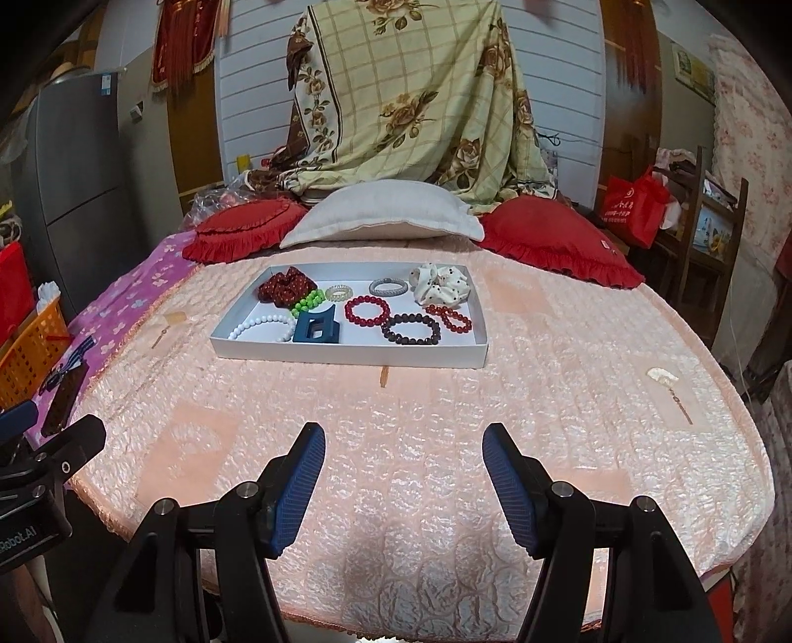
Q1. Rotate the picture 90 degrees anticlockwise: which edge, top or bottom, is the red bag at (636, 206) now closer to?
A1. top

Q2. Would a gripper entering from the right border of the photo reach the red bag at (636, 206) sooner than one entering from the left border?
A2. yes

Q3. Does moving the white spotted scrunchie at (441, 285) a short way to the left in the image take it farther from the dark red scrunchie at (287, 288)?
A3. no

